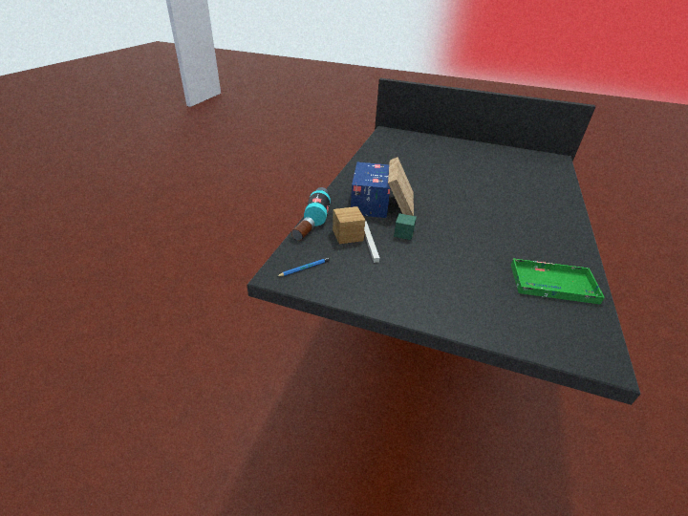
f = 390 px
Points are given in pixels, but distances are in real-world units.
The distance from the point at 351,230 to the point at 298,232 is 10.1 cm.
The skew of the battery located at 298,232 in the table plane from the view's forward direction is 23°.
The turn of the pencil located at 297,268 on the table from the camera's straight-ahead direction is 57°.
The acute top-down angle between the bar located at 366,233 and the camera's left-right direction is 81°.
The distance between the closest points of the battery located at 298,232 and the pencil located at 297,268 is 7.0 cm.
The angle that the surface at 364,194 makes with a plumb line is 0°.
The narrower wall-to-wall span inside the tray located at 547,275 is 7.5 cm.
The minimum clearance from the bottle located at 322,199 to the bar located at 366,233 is 7.2 cm.
